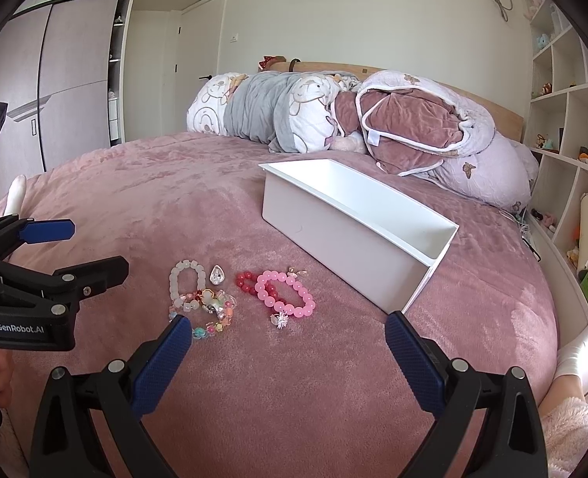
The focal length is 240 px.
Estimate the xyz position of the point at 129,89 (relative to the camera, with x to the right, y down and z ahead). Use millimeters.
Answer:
(-1808, -1679, 1796)

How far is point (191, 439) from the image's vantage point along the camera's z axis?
0.12 metres

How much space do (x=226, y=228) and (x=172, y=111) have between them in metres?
2.99

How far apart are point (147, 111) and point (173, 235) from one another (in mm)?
2849

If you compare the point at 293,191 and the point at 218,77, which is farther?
the point at 218,77

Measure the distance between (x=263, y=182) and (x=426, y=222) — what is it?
333 mm

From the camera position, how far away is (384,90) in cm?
81.0

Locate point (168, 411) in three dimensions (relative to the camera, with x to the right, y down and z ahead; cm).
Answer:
(-10.2, 14.1, 13.7)

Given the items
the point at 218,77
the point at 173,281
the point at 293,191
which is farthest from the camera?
the point at 218,77

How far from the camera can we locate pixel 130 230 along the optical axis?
27.9 cm

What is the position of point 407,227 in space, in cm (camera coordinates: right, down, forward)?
(19.6, -2.1, 38.0)

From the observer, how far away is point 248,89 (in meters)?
1.04

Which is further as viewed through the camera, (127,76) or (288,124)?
(127,76)

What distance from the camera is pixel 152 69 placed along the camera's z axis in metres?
1.90

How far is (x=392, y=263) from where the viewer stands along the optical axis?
0.25 meters

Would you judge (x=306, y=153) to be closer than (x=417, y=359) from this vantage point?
No

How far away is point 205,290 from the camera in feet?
0.86

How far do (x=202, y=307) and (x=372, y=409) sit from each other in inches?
8.09

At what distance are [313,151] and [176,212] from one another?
2.069 feet

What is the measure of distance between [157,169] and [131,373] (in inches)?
28.93

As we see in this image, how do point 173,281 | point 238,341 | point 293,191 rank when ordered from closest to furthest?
1. point 238,341
2. point 173,281
3. point 293,191

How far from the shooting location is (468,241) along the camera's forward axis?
1.581 ft

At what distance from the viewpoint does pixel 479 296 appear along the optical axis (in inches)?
12.24
